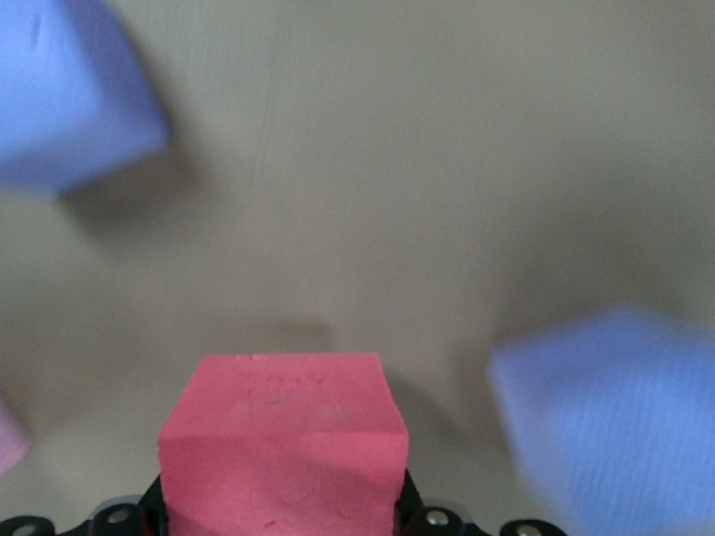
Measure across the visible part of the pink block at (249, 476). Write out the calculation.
Real size ≈ 5.8 cm
Edges: (161, 476), (403, 476)
Apparent size = 403 − 161 = 242 px
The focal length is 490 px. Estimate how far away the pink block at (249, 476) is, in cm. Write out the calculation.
Depth = focal length × real size ÷ apparent size = 490 × 5.8 ÷ 242 = 11.7 cm
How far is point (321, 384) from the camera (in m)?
0.142
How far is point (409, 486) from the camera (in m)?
0.132
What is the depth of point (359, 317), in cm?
21.2
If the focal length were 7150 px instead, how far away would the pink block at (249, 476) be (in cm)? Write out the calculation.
Depth = focal length × real size ÷ apparent size = 7150 × 5.8 ÷ 242 = 171.4 cm
